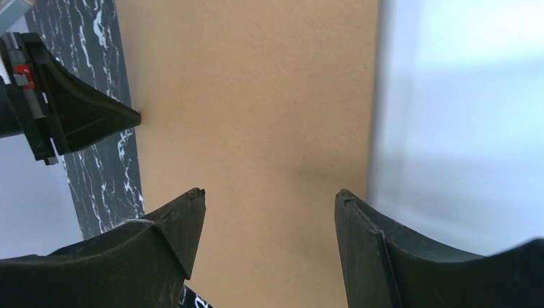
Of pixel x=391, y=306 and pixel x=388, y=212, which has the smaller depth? pixel x=391, y=306
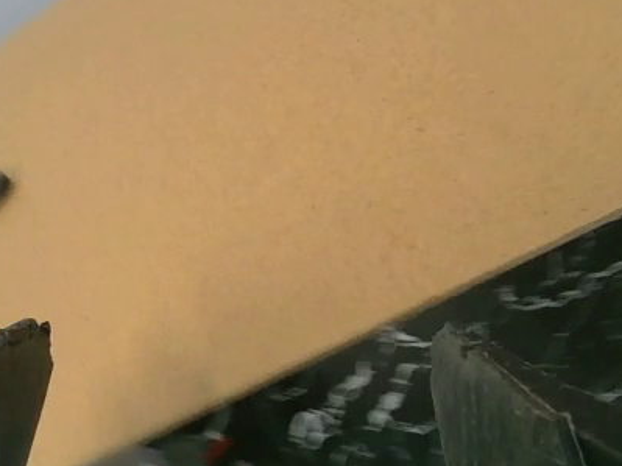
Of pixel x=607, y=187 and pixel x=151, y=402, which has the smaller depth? pixel x=607, y=187
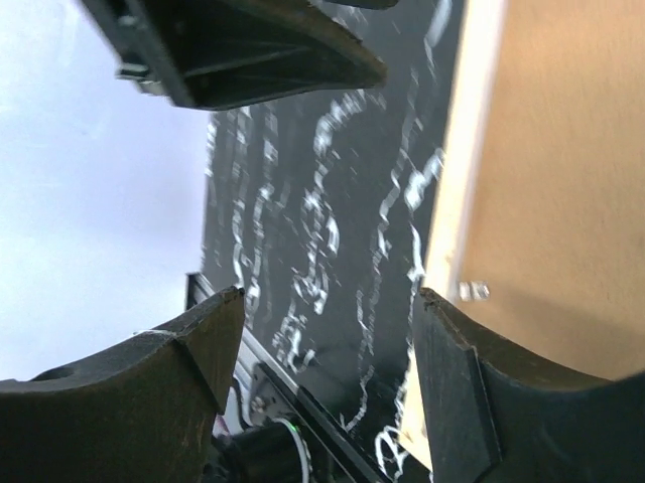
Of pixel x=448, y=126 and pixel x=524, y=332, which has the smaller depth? pixel x=524, y=332
